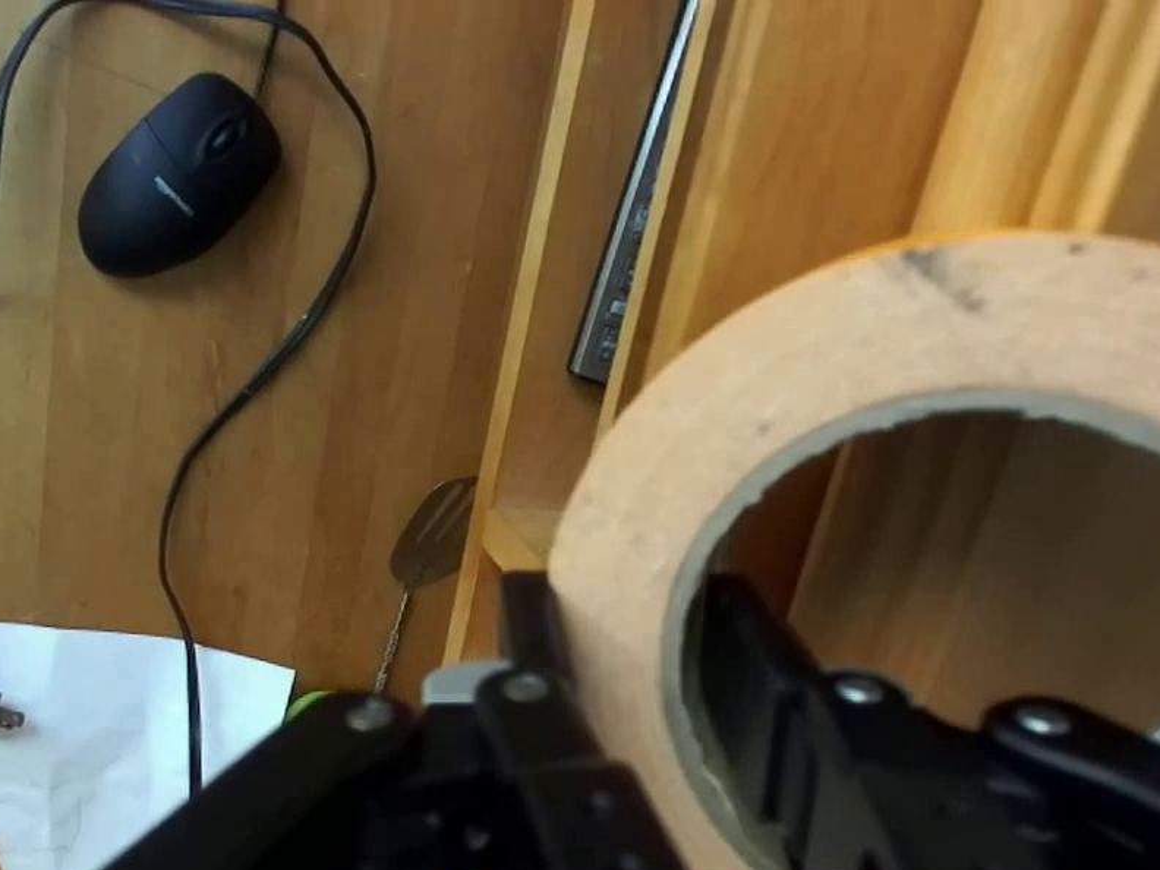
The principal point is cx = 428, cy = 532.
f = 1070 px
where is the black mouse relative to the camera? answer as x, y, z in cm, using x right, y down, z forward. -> (-11.1, -16.3, 48.8)
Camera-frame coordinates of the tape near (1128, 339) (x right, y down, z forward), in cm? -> (8.2, -2.3, 12.6)
